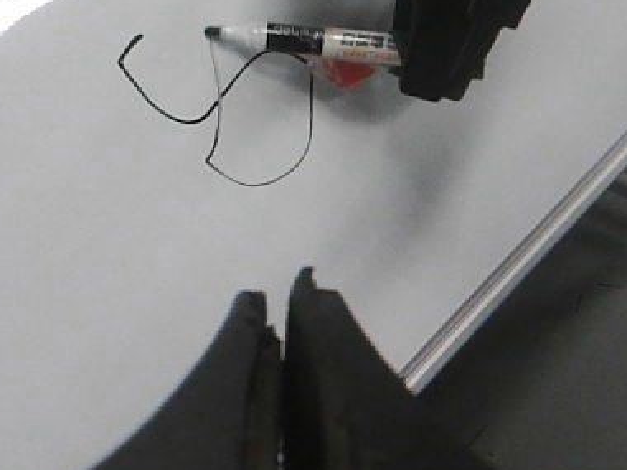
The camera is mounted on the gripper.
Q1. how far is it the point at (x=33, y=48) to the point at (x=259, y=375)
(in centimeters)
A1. I'd say 28.9 centimeters.

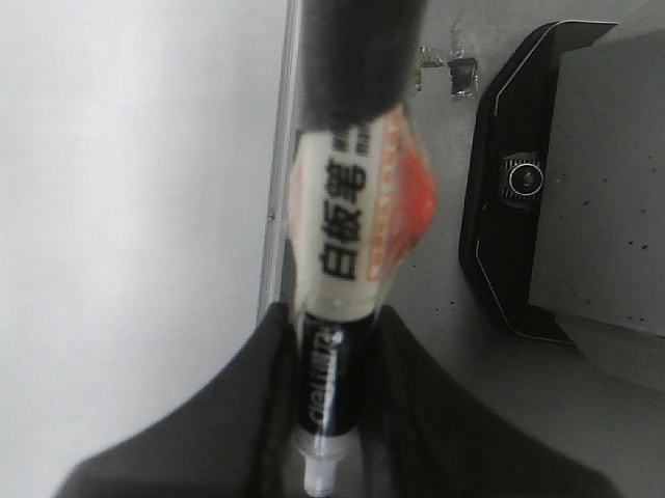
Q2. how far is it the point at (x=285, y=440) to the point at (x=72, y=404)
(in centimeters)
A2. I'd say 20.2 centimeters.

